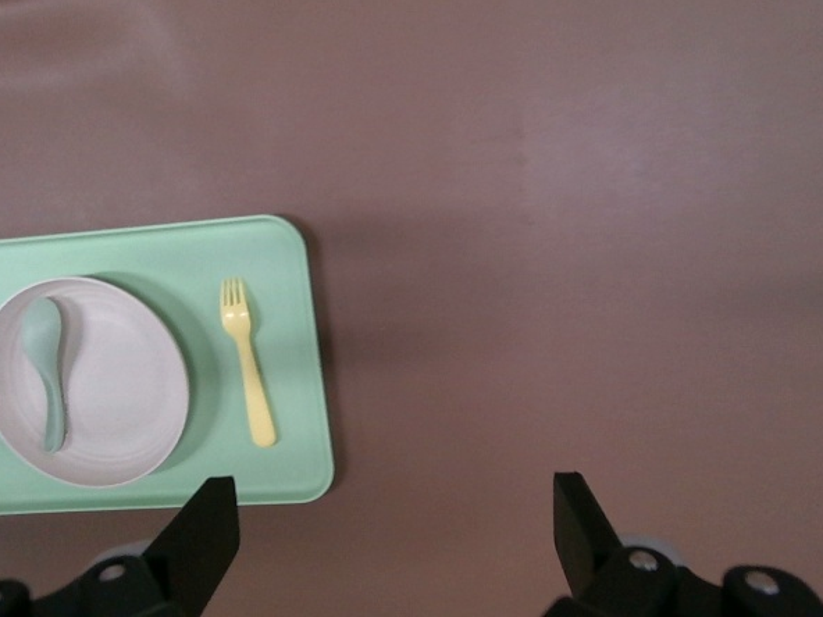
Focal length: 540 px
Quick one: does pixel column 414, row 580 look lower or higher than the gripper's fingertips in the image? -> lower
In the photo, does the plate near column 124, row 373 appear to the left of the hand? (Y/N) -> Y
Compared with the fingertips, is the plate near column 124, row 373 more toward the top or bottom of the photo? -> top
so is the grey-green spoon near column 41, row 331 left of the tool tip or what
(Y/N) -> Y
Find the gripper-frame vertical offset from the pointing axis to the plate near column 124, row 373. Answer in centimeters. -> down 5.8
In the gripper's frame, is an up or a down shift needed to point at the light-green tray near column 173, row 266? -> up
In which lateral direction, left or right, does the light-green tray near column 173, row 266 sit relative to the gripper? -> left
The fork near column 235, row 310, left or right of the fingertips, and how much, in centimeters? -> left 15.8
